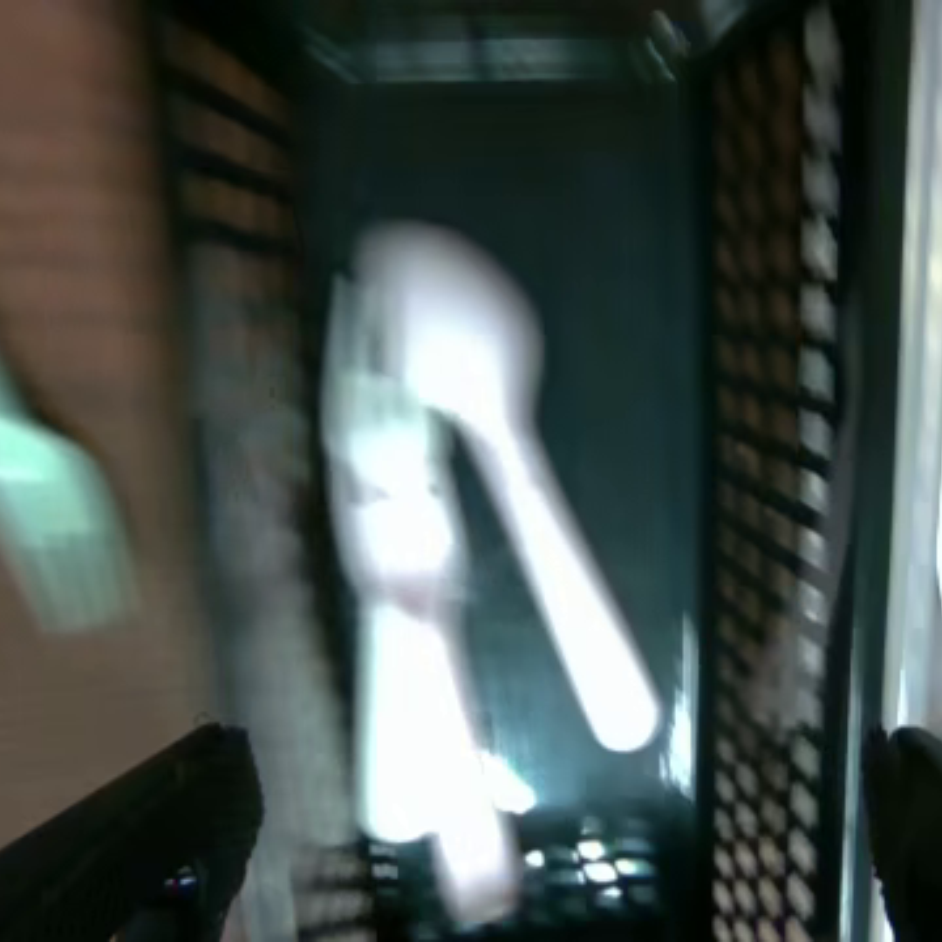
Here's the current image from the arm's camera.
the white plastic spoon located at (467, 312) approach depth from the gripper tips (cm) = 14
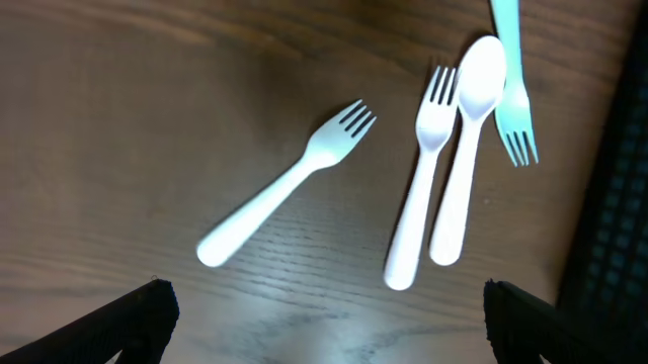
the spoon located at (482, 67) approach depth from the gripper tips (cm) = 16
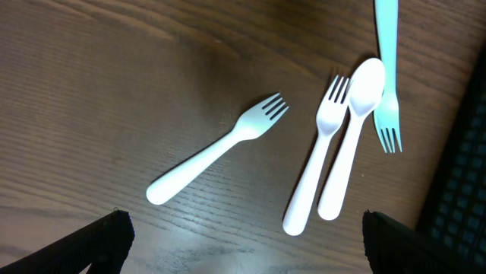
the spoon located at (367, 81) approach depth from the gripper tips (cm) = 16
